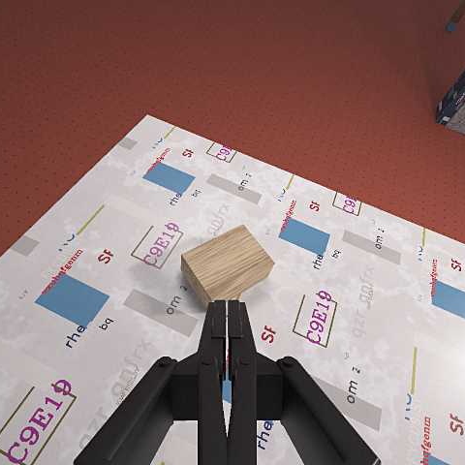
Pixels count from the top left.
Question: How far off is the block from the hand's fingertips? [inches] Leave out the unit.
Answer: 3.9

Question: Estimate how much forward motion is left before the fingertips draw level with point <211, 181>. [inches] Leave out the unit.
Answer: 8.0

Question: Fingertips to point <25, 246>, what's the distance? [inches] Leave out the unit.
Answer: 8.4

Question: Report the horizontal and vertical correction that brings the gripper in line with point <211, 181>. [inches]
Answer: left by 0.7, up by 2.4

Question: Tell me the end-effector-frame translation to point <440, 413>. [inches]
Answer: right by 6.6, down by 4.4, forward by 2.4

